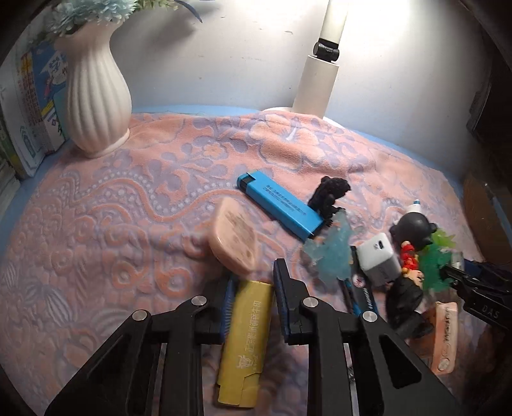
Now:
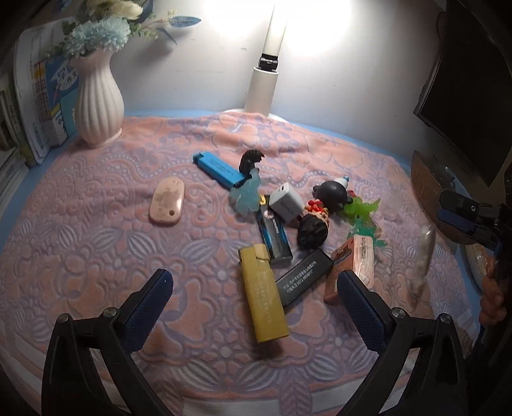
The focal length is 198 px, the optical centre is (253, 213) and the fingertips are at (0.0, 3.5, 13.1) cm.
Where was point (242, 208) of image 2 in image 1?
[328, 277]
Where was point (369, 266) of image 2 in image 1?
[452, 345]
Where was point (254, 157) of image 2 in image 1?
[340, 191]
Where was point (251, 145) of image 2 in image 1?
[316, 163]
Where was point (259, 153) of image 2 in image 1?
[345, 185]
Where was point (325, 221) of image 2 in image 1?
[422, 288]
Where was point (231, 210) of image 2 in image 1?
[306, 273]
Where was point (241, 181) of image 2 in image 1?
[318, 227]
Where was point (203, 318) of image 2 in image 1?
out of view
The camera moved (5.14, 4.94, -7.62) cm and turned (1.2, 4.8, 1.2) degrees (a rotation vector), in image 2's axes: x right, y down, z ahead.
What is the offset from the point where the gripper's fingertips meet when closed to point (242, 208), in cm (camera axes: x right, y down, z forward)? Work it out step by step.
Same point in image 1: (328, 277)
Lens distortion: small
With the camera's turn undone = (328, 277) rotated by (-1.2, -4.8, -1.2) degrees = (311, 278)
Shift in y = 278 - 208 = 70 px
Pixels from centre = 278 - 213 = 65 px
Depth = (focal length × move down - pixels from centre × move ahead) / shift = (198 × 4.94 - 65 × (-7.62)) / 70 = (978.12 - (-495.3)) / 70 = 1473.42 / 70 = 21.0 cm
Right of the camera = (x - centre x) × depth / focal length = (242 - 253) × 21.0 / 198 = -1.2 cm
Down from the camera = (y - centre y) × depth / focal length = (208 - 213) × 21.0 / 198 = -0.5 cm
Offset = (right, down, depth) - fingertips = (-1.2, -0.5, 21.0) - (0.0, 3.5, 13.1) = (-1.2, -4.0, 7.9) cm
If I closed now, would that point be between the fingertips? no
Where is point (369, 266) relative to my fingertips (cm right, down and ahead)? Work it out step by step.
Same point in image 1: (452, 345)
Lens distortion: too large to triangulate
Depth by eye ≈ 13.8 cm
Right of the camera ≈ 9.5 cm
Down from the camera ≈ 4.3 cm
Offset = (right, down, depth) - fingertips = (9.5, 4.3, 13.8) - (0.0, 3.5, 13.1) = (9.5, 0.8, 0.7) cm
If I closed now, would that point be between the fingertips? no
